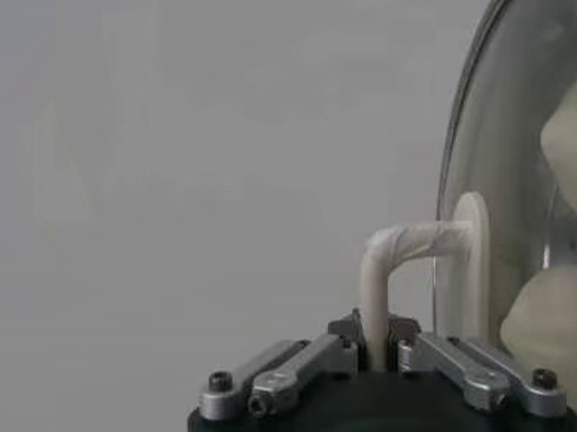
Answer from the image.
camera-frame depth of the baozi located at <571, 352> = 8.5 inches.
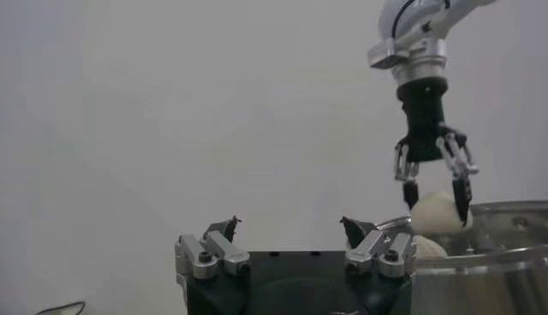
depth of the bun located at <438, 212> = 16.1 inches.
